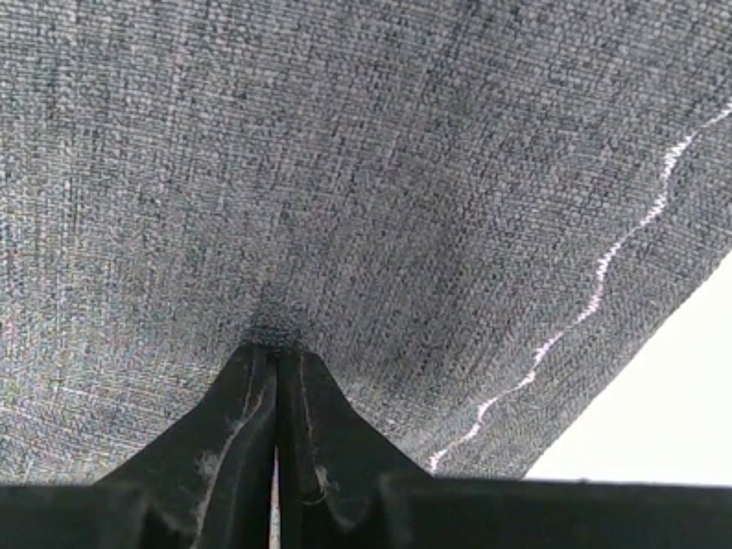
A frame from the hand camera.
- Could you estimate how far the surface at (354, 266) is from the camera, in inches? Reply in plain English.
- The estimated depth of the surface at (354, 266) from the camera is 5.2 in.
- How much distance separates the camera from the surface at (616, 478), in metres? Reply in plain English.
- From the viewpoint of this photo, the surface at (616, 478) is 0.200 m away.
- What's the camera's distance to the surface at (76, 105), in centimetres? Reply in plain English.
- The estimated depth of the surface at (76, 105) from the camera is 10.3 cm.
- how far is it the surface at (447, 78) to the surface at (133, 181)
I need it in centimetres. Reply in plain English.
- Measured in 3D, the distance from the surface at (447, 78) to the surface at (133, 181) is 5.1 cm.
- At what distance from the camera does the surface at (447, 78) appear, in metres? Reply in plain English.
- The camera is separated from the surface at (447, 78) by 0.110 m.
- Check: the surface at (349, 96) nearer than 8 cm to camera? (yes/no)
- no
